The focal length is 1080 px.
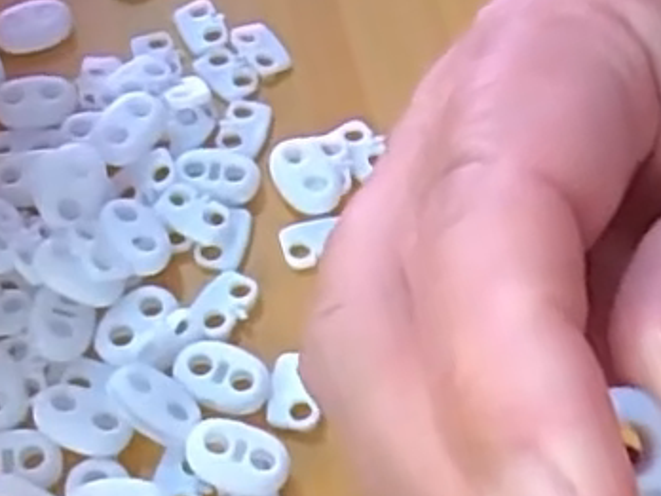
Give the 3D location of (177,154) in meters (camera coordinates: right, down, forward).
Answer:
(-0.039, -0.024, 0.274)

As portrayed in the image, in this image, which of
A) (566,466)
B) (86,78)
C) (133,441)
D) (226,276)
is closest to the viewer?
(566,466)

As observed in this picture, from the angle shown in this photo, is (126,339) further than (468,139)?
Yes

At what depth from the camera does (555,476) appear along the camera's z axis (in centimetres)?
10.1

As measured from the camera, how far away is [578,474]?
10.1 cm

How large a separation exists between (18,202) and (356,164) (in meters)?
0.085

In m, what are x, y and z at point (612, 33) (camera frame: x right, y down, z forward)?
(0.034, -0.026, 0.136)

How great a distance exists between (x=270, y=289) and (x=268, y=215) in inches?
0.91

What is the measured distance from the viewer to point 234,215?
266mm

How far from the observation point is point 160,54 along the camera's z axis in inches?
11.62

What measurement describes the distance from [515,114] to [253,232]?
150 mm

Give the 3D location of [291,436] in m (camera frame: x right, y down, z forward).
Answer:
(-0.009, 0.041, 0.238)

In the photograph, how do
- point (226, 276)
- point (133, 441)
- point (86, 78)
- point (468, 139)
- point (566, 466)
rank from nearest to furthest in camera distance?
point (566, 466), point (468, 139), point (133, 441), point (226, 276), point (86, 78)

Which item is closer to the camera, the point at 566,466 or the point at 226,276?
the point at 566,466

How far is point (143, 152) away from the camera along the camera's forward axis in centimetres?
26.8

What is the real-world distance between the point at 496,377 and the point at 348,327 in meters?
0.025

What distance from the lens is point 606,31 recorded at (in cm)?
13.6

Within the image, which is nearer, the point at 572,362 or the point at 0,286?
the point at 572,362

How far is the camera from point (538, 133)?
4.74 inches

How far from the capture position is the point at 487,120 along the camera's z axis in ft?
0.402

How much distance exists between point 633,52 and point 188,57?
0.179 meters

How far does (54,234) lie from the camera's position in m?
0.252

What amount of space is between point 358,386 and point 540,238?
26 mm
